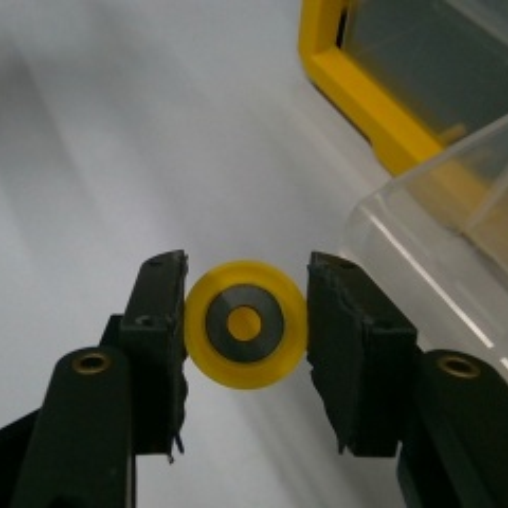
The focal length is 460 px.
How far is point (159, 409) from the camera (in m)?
0.067
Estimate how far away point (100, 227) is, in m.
0.244
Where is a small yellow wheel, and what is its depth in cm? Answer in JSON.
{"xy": [246, 305], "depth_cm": 9.1}
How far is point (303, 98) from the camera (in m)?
0.273
